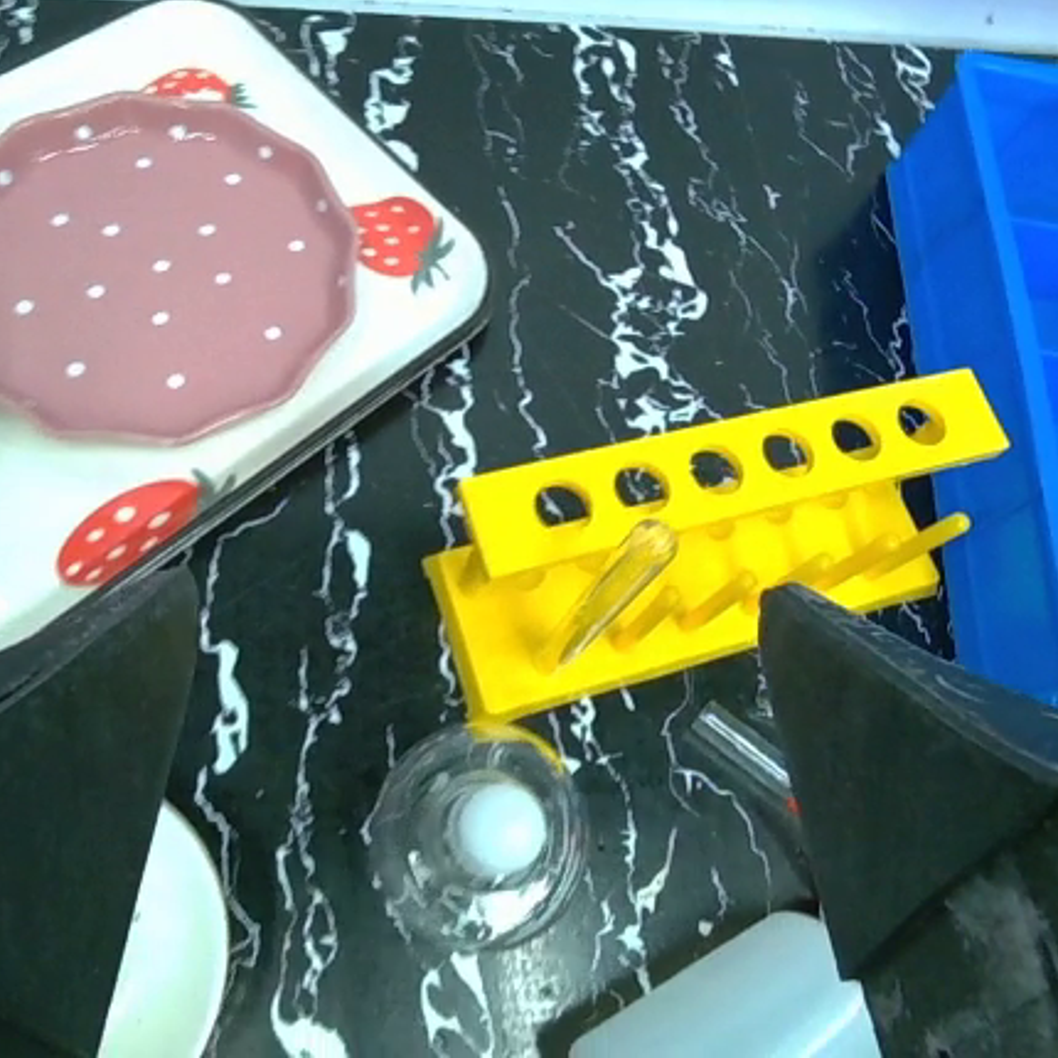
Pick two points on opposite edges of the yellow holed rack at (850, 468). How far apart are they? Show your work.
Actual span ≈ 24.4 cm
Edges: (440, 613), (1004, 448)
Apparent span = sqrt((1004 - 440)^2 + (613 - 448)^2) = 588 px
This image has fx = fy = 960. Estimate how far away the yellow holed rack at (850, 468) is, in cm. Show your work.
Distance from the camera = focal length * actual span / apparent span = 960 * 24.4 / 588 = 39.8 cm
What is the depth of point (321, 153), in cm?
50.1
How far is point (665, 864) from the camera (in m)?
0.392
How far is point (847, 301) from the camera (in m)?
0.532
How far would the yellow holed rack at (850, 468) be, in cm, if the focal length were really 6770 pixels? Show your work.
Distance from the camera = focal length * actual span / apparent span = 6770 * 24.4 / 588 = 280.9 cm
